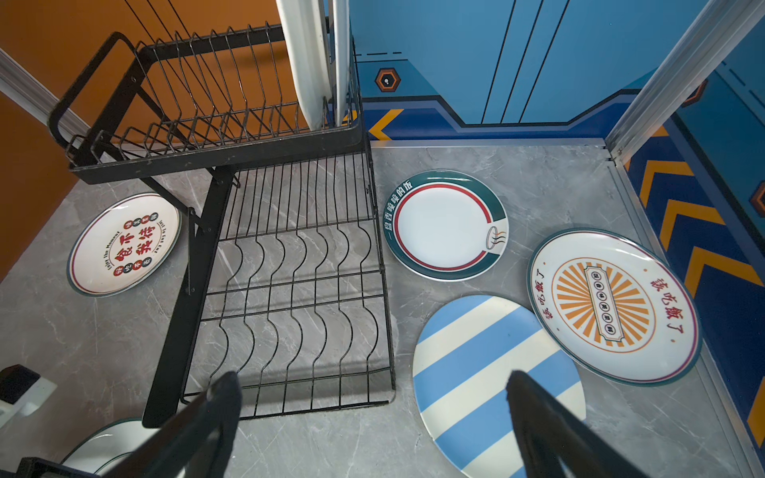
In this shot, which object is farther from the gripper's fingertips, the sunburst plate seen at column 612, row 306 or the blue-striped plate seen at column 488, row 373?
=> the sunburst plate
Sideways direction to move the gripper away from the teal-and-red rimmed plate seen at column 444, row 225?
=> left
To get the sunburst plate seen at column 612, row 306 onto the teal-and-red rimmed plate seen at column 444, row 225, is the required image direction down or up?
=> up
